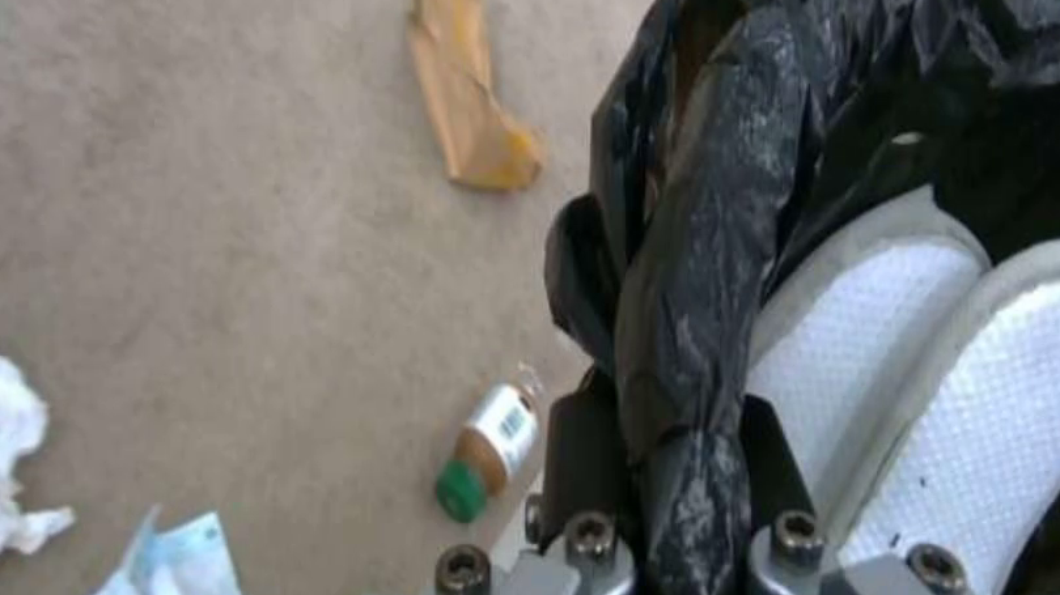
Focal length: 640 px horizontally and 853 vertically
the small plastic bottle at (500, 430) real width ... 5.4 centimeters
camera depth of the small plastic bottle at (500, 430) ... 53.2 centimeters
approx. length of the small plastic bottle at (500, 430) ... 14.7 centimeters
